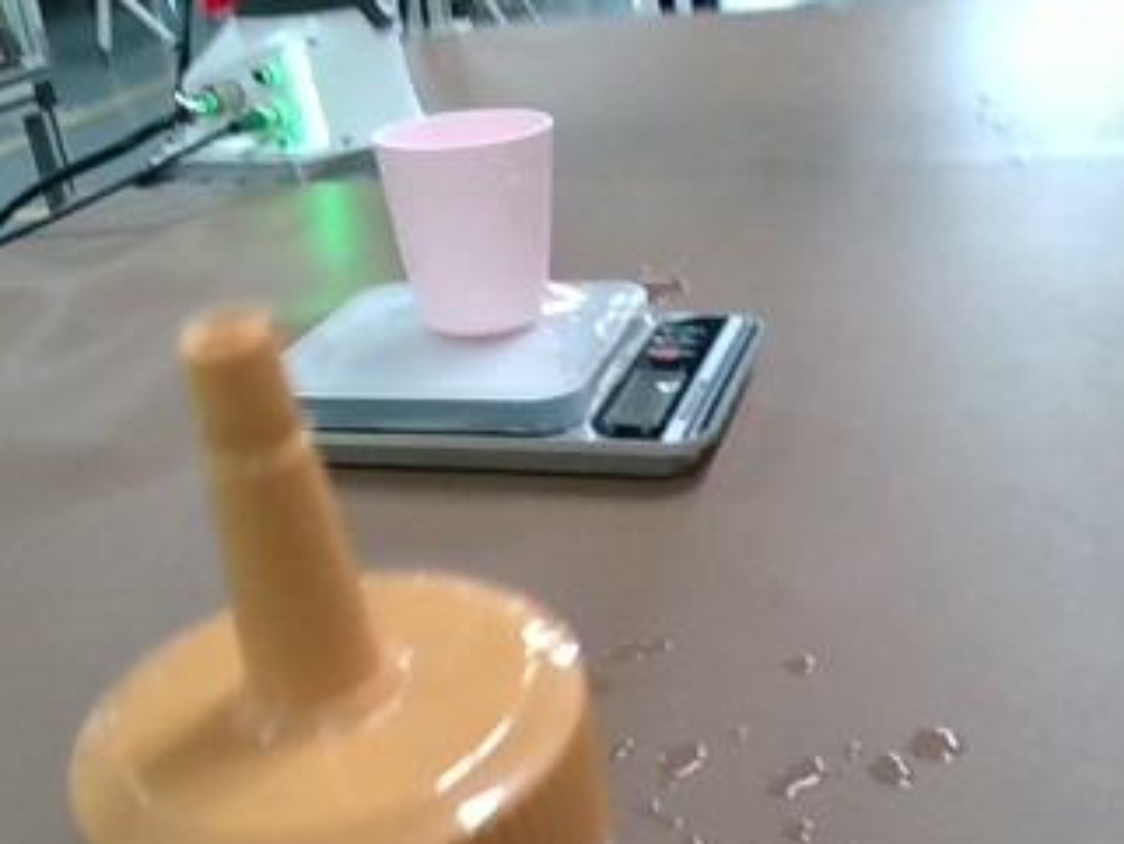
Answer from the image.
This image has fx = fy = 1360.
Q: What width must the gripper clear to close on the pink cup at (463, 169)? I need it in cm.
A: ~6.4 cm.
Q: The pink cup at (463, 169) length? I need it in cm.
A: ~9.9 cm.
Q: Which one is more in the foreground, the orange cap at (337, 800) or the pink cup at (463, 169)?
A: The orange cap.
